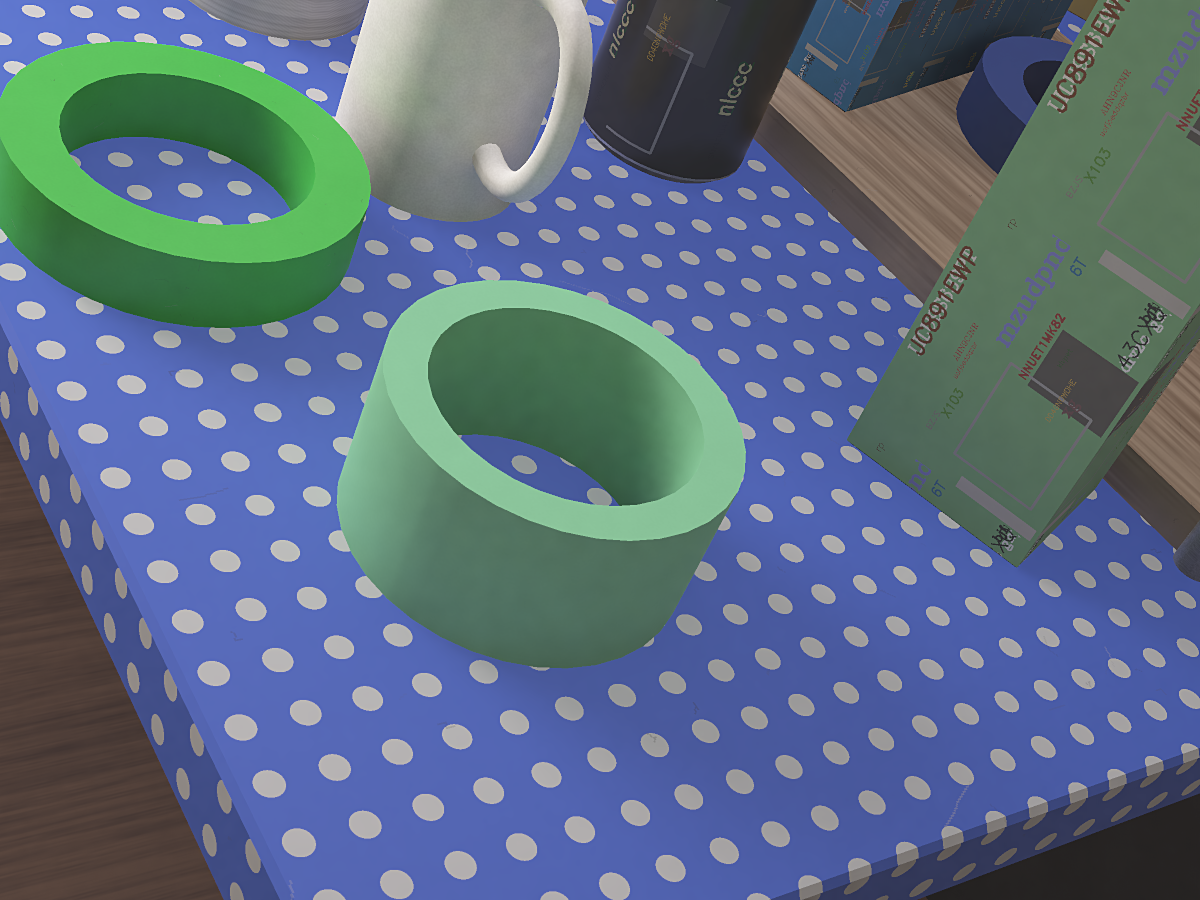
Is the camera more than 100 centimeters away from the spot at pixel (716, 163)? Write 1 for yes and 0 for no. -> 0
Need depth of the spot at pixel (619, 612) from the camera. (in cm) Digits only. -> 46.4
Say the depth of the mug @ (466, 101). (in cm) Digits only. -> 57.5
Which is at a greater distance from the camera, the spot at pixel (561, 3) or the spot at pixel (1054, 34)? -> spot at pixel (1054, 34)
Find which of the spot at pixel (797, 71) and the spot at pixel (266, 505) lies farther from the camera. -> spot at pixel (797, 71)
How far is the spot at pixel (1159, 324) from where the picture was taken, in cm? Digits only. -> 51.3
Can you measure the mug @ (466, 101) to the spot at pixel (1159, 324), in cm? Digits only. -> 22.1
